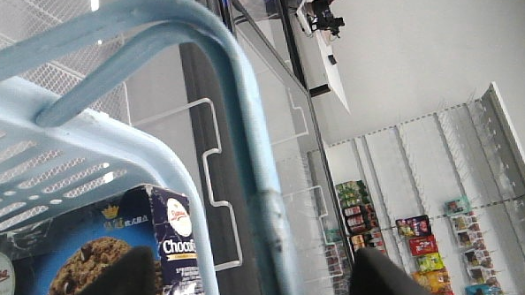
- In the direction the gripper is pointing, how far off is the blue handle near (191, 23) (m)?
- About 0.031 m along the axis.
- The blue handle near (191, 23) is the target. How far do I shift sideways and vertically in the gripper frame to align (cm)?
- Shift 1.9 cm to the left and 6.4 cm up.
